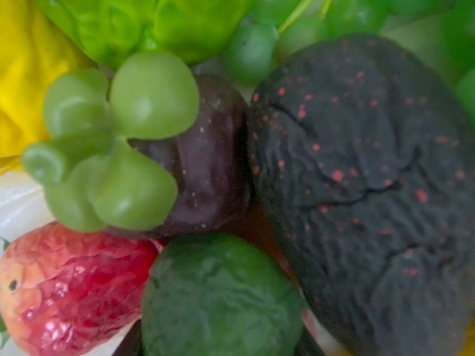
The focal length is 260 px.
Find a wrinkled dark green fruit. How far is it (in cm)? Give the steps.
Location: (217, 273)
Edge pixels: (142, 326), (303, 326)
Span in pixels = 303 − 142 = 161 px
Actual span ≈ 4.5 cm
Depth = focal length × actual span ÷ span in pixels = 260 × 4.5 ÷ 161 = 7.3 cm
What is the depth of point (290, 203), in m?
0.06
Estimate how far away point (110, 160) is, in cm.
6.1
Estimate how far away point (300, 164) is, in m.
0.06
